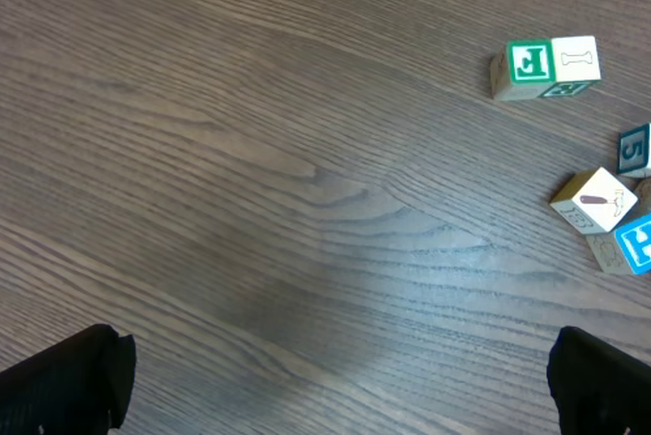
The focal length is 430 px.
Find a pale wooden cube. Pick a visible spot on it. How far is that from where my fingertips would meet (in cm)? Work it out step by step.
Where the fingertips would meet: at (320, 351), depth: about 9.5 cm
Pale wooden cube: at (594, 200), depth: about 26.5 cm
Forward = object depth - fingertip depth = 26.5 - 9.5 = 17.0 cm
Right of the fingertips: about 17.1 cm
Down from the fingertips: about -3.5 cm
Distance = sqrt(forward^2 + right^2 + down^2) = sqrt(17.0^2 + 17.1^2 + (-3.5)^2) = 24.4 cm
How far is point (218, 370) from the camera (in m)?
0.283
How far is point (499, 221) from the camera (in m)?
0.294
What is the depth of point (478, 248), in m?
0.291
